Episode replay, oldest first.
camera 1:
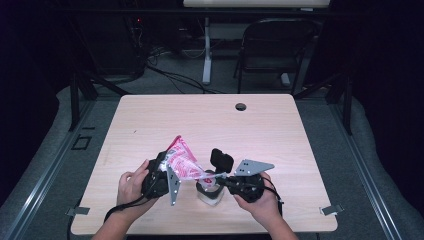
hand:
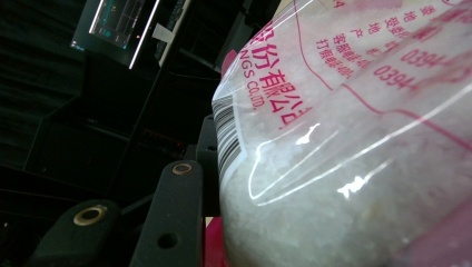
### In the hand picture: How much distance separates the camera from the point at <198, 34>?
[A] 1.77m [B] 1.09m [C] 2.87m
A

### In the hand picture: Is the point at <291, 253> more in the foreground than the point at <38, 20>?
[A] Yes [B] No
A

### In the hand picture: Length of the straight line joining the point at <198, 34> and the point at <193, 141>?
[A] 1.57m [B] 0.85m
B

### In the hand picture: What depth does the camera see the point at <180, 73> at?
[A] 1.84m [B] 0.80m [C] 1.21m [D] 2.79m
A

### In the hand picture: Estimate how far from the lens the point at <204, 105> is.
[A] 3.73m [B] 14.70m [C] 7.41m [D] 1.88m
D

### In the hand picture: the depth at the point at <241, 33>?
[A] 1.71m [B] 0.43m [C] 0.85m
A

